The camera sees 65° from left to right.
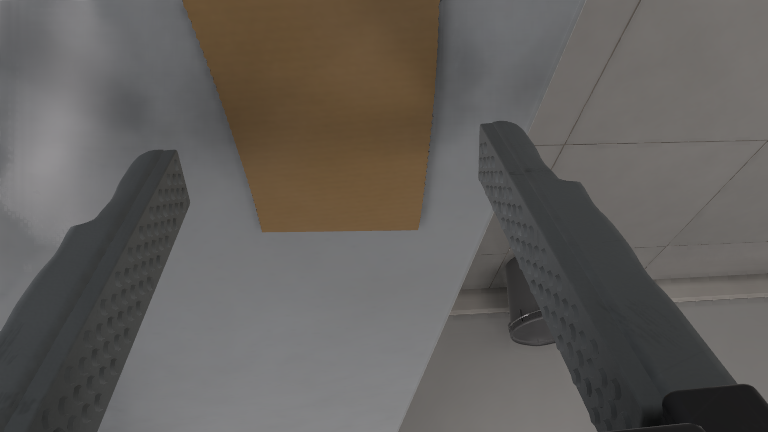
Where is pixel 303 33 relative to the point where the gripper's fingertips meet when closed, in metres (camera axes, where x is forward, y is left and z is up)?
(-0.021, 0.005, 0.030)

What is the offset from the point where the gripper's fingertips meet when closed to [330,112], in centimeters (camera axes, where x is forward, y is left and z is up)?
(0.3, 0.1, 1.5)

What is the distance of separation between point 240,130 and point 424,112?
5.3 cm

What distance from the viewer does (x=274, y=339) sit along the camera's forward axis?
317 millimetres

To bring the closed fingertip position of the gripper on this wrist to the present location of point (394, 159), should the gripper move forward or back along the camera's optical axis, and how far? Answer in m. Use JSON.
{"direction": "forward", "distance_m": 0.025}

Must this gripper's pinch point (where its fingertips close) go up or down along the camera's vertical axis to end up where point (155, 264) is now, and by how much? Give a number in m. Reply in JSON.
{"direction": "down", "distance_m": 0.025}

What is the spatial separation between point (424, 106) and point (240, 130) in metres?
0.053

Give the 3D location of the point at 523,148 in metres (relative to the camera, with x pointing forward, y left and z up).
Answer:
(0.147, -0.034, 0.016)

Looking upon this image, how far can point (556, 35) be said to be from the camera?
158 millimetres

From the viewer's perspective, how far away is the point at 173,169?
15.6 centimetres

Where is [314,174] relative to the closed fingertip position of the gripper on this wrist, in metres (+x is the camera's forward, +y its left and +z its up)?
(0.027, 0.008, -0.001)

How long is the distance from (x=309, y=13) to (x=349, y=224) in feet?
0.314

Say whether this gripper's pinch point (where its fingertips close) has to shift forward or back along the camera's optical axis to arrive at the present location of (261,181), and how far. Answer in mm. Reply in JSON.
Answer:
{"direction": "forward", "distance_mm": 28}

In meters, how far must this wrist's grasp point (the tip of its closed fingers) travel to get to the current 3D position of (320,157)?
0.021

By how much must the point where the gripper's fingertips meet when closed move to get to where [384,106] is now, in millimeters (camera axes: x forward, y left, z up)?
(4, -14, 16)

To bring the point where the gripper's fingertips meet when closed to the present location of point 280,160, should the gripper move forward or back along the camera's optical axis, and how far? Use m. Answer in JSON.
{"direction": "forward", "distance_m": 0.020}

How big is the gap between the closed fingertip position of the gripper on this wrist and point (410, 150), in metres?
0.032

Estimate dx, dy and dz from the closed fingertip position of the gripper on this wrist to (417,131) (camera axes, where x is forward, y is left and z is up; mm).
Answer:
(14, -24, 11)

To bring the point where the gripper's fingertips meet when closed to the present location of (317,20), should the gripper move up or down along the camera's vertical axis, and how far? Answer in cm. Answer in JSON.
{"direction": "up", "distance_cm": 3.2}

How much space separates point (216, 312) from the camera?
281mm
